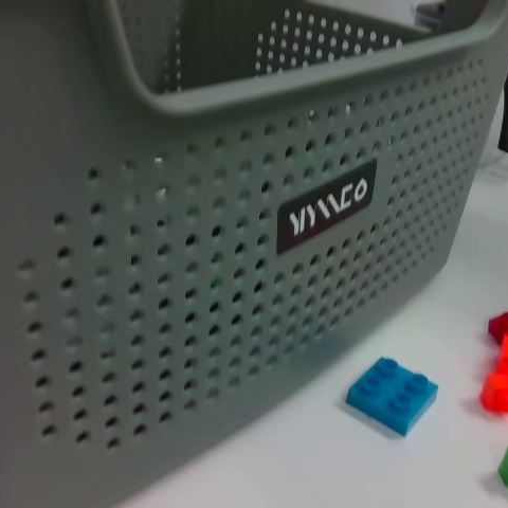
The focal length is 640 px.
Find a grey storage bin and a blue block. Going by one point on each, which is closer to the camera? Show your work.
Grey storage bin: pixel (160, 266), depth ≈ 19.6 cm
Blue block: pixel (392, 395), depth ≈ 29.8 cm
Depths: 19.6 < 29.8
Closer to the camera: grey storage bin
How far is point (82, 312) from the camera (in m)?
0.18
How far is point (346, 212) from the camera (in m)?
0.26
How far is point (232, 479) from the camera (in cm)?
26.3
